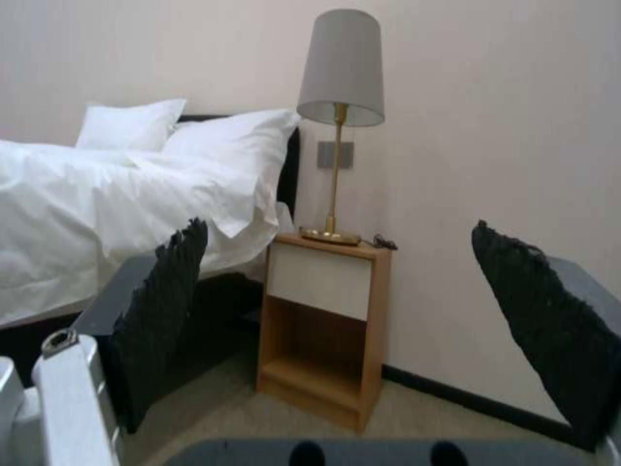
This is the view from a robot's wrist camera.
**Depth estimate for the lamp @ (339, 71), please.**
102.0 cm.

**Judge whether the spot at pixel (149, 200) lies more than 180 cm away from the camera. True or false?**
False.

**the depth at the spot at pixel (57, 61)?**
224.5 cm.

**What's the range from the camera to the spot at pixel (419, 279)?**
128.8 cm.

